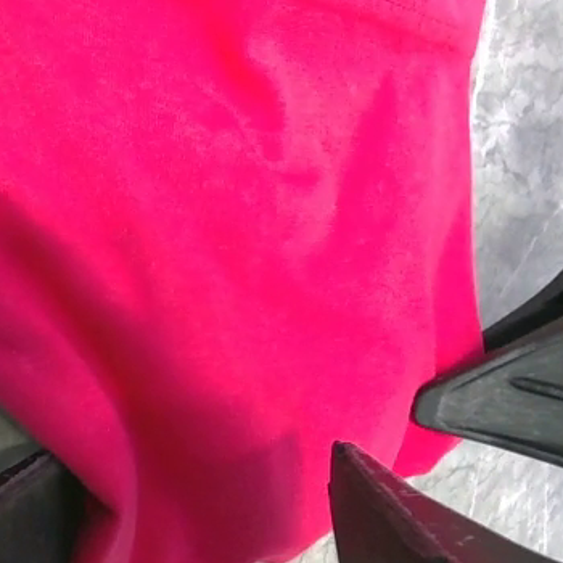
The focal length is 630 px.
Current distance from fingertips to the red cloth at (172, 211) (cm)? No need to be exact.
6 cm
